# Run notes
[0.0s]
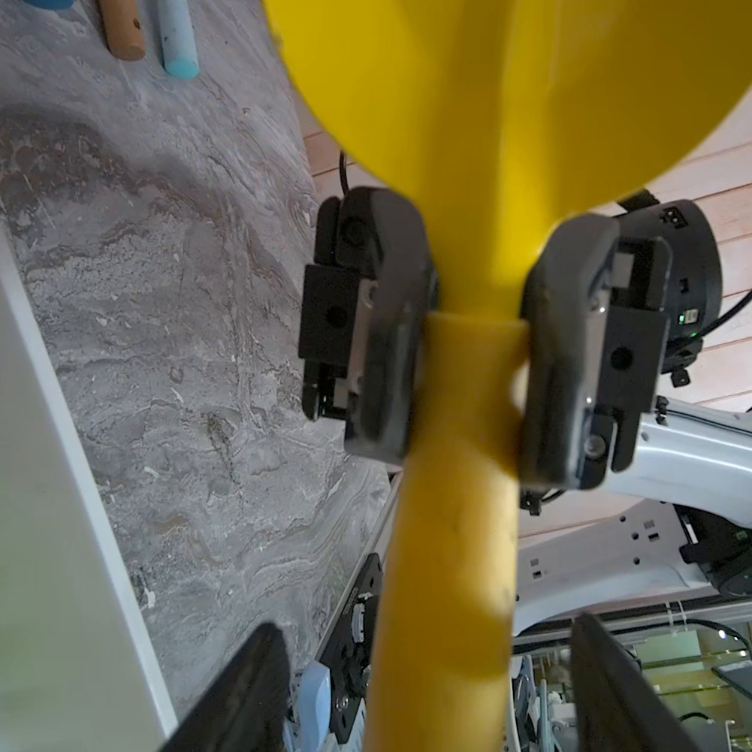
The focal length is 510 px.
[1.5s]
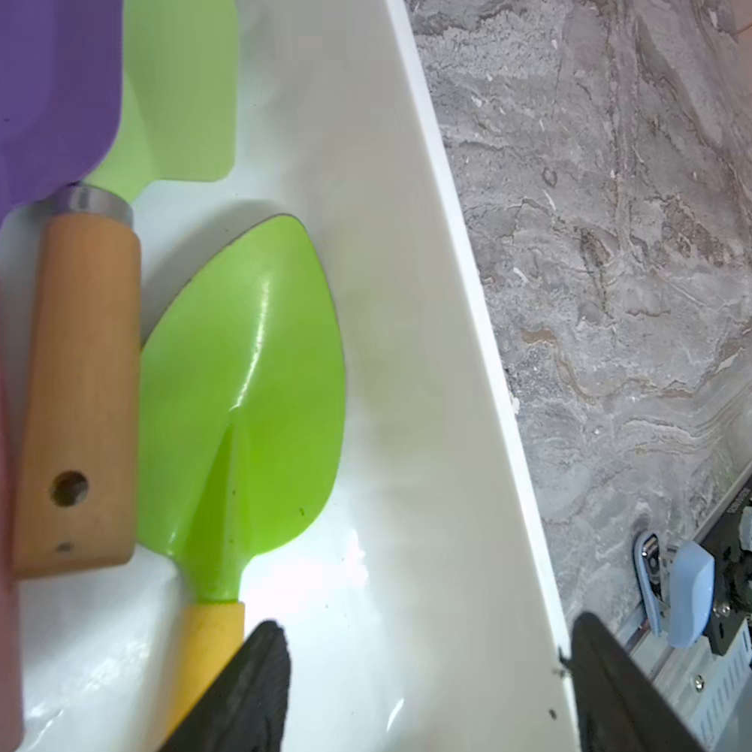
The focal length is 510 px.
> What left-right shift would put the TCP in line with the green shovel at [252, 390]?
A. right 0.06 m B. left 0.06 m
B.
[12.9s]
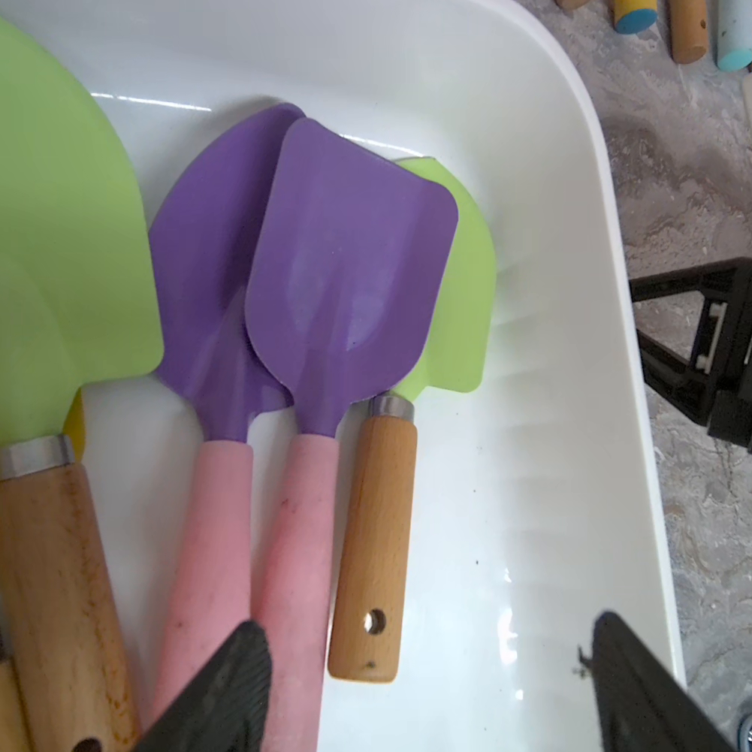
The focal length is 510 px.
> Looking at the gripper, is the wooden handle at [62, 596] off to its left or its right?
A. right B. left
B.
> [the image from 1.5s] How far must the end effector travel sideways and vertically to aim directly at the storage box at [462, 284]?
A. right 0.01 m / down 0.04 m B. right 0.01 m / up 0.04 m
B.
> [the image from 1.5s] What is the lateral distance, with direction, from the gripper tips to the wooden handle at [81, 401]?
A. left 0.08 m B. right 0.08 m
A.
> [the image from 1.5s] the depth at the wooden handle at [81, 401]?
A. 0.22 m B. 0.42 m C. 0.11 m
C.
